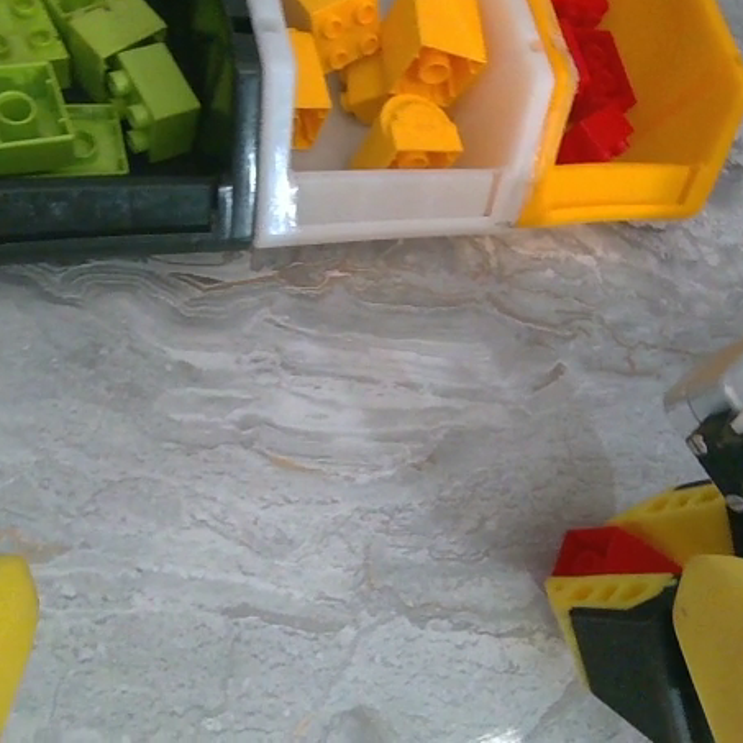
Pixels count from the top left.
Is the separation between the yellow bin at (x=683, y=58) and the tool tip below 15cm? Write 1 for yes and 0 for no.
0
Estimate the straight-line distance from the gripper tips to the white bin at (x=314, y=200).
approx 17.9cm
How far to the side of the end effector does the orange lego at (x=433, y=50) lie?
My estimate is 3.2cm to the right.
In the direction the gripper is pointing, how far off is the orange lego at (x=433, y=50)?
About 21.8cm, forward only.
